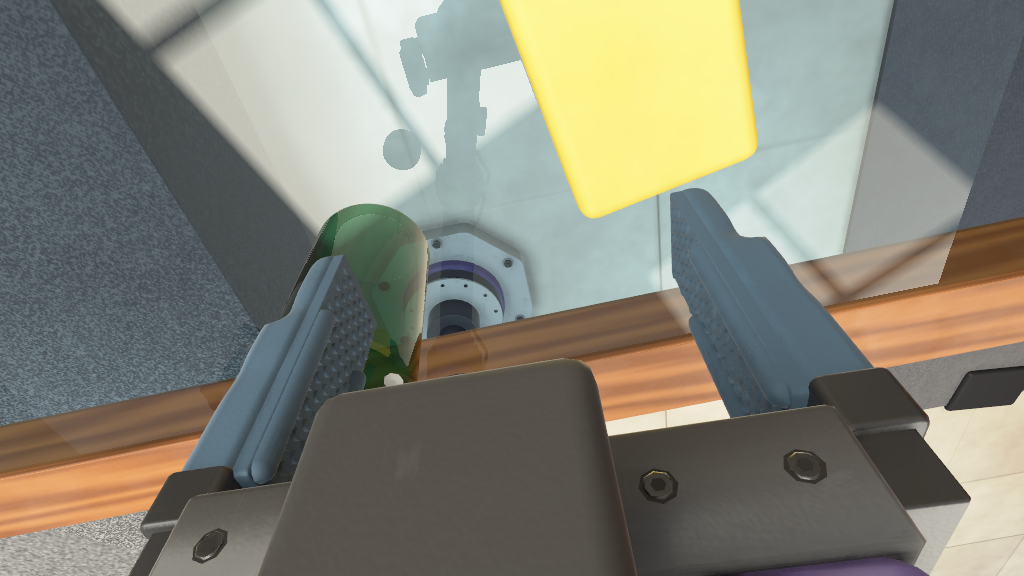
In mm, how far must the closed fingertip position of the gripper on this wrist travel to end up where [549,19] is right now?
110

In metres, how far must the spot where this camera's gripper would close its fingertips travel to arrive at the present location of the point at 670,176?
0.126

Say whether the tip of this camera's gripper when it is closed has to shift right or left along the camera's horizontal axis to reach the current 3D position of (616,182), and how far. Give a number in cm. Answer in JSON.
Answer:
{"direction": "right", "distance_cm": 5.0}

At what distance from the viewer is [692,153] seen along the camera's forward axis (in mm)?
242

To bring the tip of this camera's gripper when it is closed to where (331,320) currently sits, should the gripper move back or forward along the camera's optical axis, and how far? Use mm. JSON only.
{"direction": "back", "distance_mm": 26}

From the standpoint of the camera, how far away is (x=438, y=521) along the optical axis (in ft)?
0.143

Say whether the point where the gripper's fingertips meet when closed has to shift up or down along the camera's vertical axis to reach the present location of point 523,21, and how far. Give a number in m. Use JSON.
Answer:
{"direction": "up", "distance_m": 0.098}

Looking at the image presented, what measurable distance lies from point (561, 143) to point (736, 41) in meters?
0.082

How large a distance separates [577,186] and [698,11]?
0.086 m

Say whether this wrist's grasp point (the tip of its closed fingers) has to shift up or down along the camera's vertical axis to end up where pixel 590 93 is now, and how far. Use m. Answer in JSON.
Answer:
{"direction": "up", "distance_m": 0.076}

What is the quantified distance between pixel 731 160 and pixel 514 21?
11.9 centimetres

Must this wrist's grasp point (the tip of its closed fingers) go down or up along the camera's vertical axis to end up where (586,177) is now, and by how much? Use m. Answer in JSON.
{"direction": "up", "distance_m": 0.044}

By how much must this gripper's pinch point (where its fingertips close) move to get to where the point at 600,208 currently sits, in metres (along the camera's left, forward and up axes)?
(-0.043, 0.097, 0.031)

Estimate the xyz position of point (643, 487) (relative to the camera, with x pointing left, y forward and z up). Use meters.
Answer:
(-0.017, 0.065, -0.025)

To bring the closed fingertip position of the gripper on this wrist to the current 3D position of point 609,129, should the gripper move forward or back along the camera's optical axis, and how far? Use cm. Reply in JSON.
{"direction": "forward", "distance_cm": 7.5}

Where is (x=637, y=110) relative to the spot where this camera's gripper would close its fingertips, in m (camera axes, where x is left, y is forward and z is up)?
(-0.055, 0.071, 0.070)

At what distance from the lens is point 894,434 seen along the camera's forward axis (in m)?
0.075

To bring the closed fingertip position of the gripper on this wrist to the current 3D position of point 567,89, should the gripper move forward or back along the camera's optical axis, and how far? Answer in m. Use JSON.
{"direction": "forward", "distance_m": 0.063}

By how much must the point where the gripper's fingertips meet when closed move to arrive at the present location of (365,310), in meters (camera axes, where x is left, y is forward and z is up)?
(0.045, 0.003, -0.015)

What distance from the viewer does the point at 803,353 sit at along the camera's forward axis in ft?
0.293
